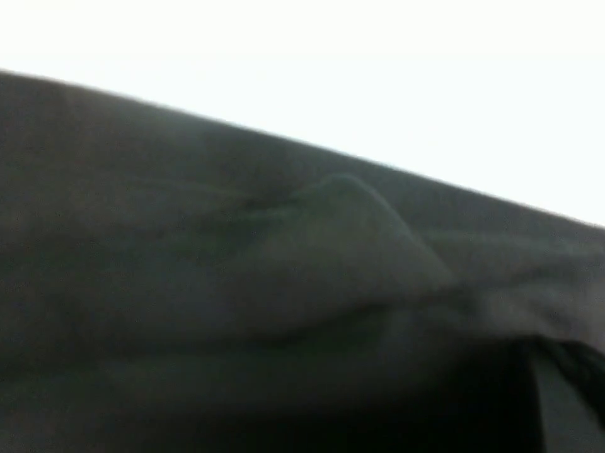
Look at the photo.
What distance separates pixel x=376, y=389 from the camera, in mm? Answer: Approximately 130 mm.
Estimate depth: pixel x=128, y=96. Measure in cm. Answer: Approximately 14.7 cm.
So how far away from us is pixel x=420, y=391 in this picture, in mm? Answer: Approximately 129 mm.
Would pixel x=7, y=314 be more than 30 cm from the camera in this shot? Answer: No.
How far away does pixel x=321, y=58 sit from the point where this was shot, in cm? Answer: Approximately 14.3 cm.
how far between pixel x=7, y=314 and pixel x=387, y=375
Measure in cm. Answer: Approximately 9.2 cm.
